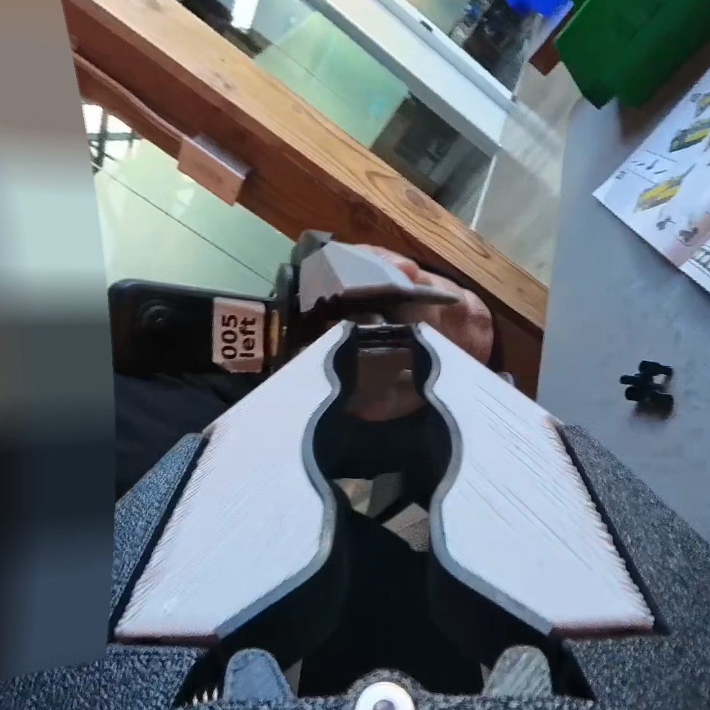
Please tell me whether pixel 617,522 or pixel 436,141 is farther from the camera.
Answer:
pixel 436,141
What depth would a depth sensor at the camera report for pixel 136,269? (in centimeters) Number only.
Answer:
240.5
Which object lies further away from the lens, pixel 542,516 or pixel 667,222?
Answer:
pixel 667,222
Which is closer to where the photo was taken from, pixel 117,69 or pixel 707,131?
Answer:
pixel 707,131
